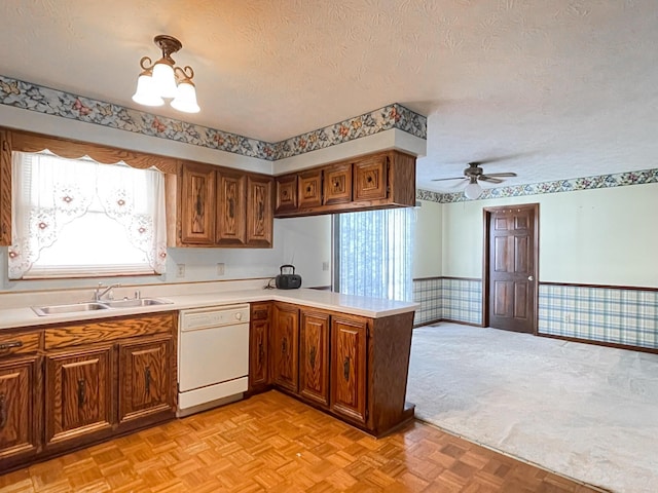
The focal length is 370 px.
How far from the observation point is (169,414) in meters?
2.80

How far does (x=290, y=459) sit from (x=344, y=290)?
2685 mm

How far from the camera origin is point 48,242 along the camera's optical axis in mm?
2672

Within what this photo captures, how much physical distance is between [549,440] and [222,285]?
9.71ft

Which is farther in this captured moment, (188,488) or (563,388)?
(563,388)

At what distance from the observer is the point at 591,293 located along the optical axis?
5.31m

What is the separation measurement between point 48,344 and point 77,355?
18cm

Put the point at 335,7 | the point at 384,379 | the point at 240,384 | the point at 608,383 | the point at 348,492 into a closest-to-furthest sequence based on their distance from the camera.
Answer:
the point at 335,7, the point at 348,492, the point at 384,379, the point at 240,384, the point at 608,383

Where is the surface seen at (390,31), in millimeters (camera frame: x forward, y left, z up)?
(1818, -298, 1050)

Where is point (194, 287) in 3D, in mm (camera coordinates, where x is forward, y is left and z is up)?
(3457, 1244, -376)

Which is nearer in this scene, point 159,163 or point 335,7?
point 335,7

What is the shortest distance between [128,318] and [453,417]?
254 centimetres

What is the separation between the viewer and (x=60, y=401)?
2.33 m

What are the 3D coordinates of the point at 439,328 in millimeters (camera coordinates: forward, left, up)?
(6293, -1865, -1379)

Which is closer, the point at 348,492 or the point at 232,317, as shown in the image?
the point at 348,492

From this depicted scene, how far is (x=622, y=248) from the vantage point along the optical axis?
505cm

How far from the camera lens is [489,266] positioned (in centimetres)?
634

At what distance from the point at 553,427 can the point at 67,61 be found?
4073 mm

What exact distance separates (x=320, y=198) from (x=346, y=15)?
1.79 meters

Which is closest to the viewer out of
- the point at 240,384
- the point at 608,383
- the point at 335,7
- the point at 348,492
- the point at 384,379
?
the point at 335,7

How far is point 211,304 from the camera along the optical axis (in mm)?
2959

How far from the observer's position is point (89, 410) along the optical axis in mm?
2432

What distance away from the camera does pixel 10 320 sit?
2131mm
